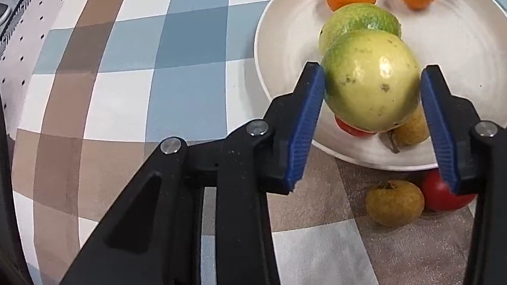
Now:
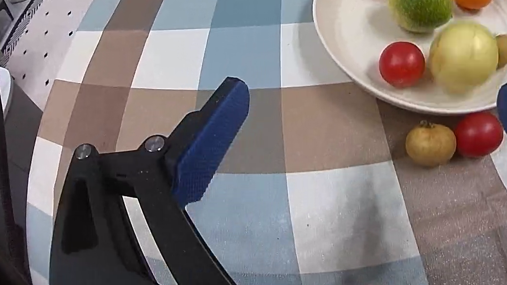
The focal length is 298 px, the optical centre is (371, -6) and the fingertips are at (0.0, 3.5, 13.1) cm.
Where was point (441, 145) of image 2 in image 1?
[406, 201]
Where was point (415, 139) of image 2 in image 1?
[376, 197]
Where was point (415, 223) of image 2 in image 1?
[385, 283]
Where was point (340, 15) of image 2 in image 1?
[287, 49]
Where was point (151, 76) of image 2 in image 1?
[101, 126]
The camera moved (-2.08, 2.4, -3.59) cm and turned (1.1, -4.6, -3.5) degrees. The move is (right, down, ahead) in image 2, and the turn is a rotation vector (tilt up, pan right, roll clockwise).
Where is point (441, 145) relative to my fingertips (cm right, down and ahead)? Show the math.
Match in image 1: (406, 201)
Lens distortion: too large to triangulate
Depth by eye ≈ 15.7 cm
Right of the camera ≈ 4.1 cm
Down from the camera ≈ 8.9 cm
Offset = (right, down, depth) − fingertips = (4.1, 8.9, 15.7) − (0.0, 3.5, 13.1) = (4.1, 5.4, 2.6) cm
Between the fingers? no
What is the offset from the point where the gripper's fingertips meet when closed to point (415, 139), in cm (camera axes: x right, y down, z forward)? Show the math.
Match in image 1: (376, 197)
Lens distortion: too large to triangulate
Depth by eye ≈ 16.2 cm
Right of the camera ≈ 2.6 cm
Down from the camera ≈ 8.7 cm
Offset = (right, down, depth) − fingertips = (2.6, 8.7, 16.2) − (0.0, 3.5, 13.1) = (2.6, 5.2, 3.1) cm
Between the fingers? no
